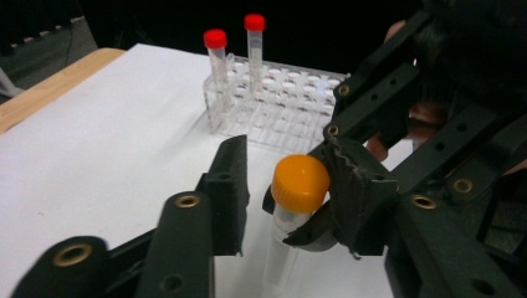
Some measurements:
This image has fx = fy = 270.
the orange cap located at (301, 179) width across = 2.0 centimeters
